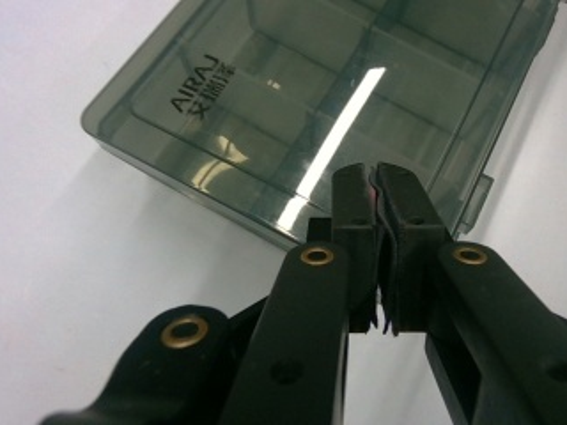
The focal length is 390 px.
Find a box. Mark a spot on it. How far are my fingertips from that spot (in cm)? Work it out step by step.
Where the fingertips would meet: at (378, 234), depth: about 11.2 cm
Box: at (323, 98), depth: about 15.3 cm
Ahead = object depth - fingertip depth = 15.3 - 11.2 = 4.1 cm
Right of the fingertips: about -1.8 cm
Down from the fingertips: about -5.2 cm
Straight-line distance = sqrt(ahead^2 + right^2 + down^2) = sqrt(4.1^2 + (-1.8)^2 + (-5.2)^2) = 6.9 cm
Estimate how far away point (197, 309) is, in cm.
6.7
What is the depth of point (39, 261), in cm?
16.2
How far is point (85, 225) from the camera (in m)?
0.17
